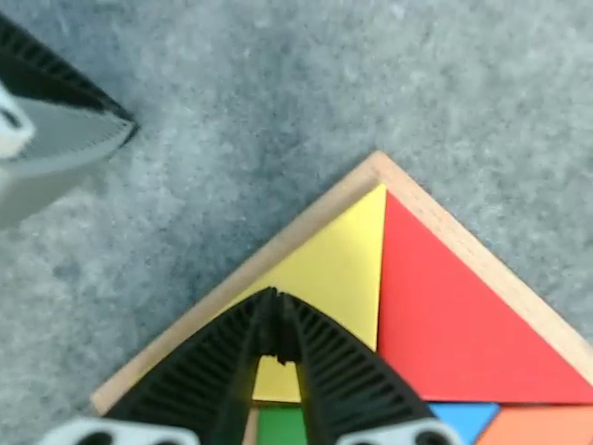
how far is it the spot at column 258, row 245 to the tray at pixel column 305, row 230
1.8 cm
Which is closer to where the photo was taken from, the spot at column 480, row 77 or the tray at pixel column 305, row 230?
The tray at pixel column 305, row 230
How far would I have to move to get from the spot at column 480, row 77 to the spot at column 66, row 368 in a straight line?
18.2 cm
Is it the spot at column 329, row 400 or the spot at column 581, row 166 that's closer to the camera?
The spot at column 329, row 400
Distance between the spot at column 269, row 227 and the spot at column 581, row 166 please
12.2 cm
